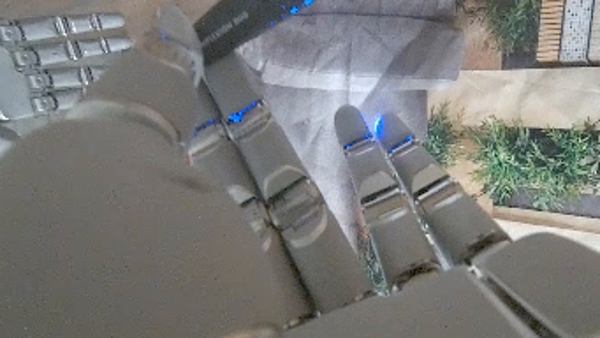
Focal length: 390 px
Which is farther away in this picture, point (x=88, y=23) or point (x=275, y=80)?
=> Point (x=275, y=80)
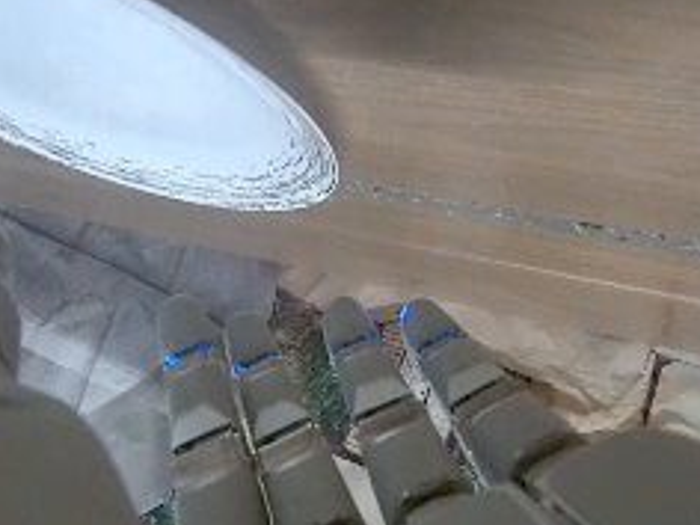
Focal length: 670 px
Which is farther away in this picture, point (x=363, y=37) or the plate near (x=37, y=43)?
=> The plate near (x=37, y=43)
